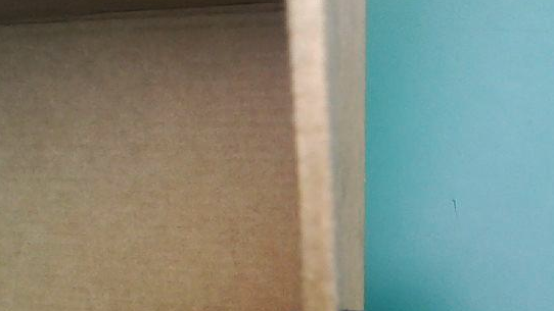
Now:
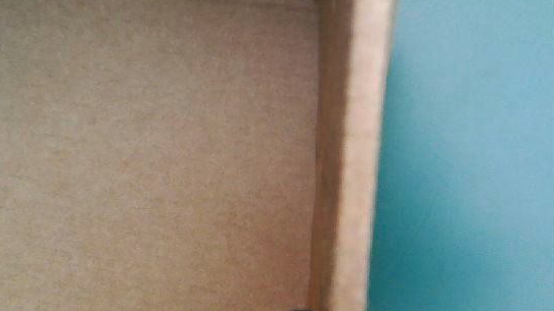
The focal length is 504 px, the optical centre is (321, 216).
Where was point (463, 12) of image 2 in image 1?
[391, 187]
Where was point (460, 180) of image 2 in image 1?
[384, 264]
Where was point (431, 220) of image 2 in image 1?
[369, 283]
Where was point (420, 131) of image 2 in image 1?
[367, 239]
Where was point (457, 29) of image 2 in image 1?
[388, 194]
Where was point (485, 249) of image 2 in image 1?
[394, 299]
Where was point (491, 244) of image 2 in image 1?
[398, 297]
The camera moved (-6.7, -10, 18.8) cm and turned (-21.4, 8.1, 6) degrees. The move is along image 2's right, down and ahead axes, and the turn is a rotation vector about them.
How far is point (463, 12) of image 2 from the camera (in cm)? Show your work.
In image 1: (391, 187)
Lens distortion: small
With the camera's turn undone = (391, 187) rotated by (21.4, -8.1, -6) degrees = (308, -19)
Shift in x = 308 − 463 = -155 px
Pixels from centre = 308 − 321 = -13 px
Depth = (focal length × move right − pixels from centre × move ahead) ÷ shift = (504 × (-6.7) − (-13) × 18.8) ÷ (-155) = (-3376.8 − (-244.4)) ÷ (-155) = -3132.4 ÷ (-155) = 20.2 cm
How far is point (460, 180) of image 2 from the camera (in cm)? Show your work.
In image 1: (384, 264)
Lens distortion: small
With the camera's turn undone = (384, 264) rotated by (21.4, -8.1, -6) degrees = (307, 69)
Shift in x = 307 − 460 = -153 px
Pixels from centre = 307 − 321 = -14 px
Depth = (focal length × move right − pixels from centre × move ahead) ÷ shift = (504 × (-6.7) − (-14) × 18.8) ÷ (-153) = (-3376.8 − (-263.2)) ÷ (-153) = -3113.6 ÷ (-153) = 20.4 cm
